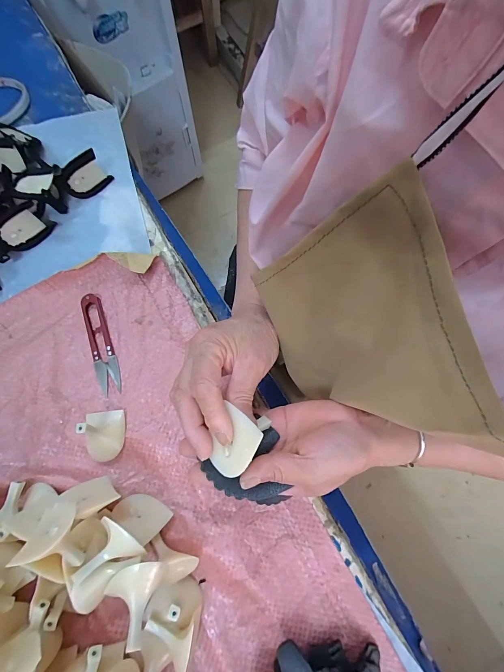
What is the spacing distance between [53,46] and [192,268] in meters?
0.368

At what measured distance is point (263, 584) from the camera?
0.293 metres

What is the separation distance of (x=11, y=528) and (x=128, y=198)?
0.366m

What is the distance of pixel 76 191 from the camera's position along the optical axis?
38.3 centimetres

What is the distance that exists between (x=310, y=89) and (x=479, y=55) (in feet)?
0.322

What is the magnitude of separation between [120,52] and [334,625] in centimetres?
107.1

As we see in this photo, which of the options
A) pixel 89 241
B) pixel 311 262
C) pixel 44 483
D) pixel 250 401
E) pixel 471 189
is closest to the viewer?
pixel 471 189

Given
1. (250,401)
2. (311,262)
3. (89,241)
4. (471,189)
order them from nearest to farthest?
(471,189) < (311,262) < (250,401) < (89,241)

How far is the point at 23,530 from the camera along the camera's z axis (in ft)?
0.857

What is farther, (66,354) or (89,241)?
(89,241)

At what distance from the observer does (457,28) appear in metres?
0.128

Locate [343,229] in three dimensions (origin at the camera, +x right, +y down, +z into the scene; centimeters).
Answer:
(5.9, -6.9, 20.0)

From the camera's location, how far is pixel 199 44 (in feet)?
3.736

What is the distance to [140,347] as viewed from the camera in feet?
1.162

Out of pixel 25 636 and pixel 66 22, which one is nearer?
pixel 25 636

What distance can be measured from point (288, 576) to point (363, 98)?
38.6cm

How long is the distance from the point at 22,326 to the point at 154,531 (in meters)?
0.268

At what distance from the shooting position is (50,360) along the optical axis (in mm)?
345

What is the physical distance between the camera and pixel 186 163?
1055 millimetres

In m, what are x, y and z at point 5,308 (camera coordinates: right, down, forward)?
(-0.284, -0.032, 0.357)

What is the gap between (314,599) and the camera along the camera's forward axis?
0.976ft

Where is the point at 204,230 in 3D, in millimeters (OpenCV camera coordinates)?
(-173, -383, 1122)

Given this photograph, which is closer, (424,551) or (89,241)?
(89,241)
